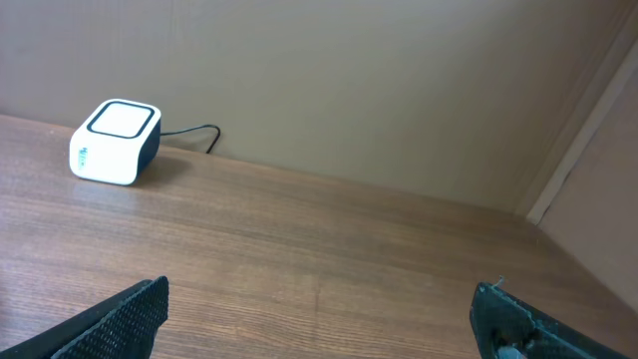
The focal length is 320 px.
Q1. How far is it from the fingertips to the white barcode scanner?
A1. 17.7in.

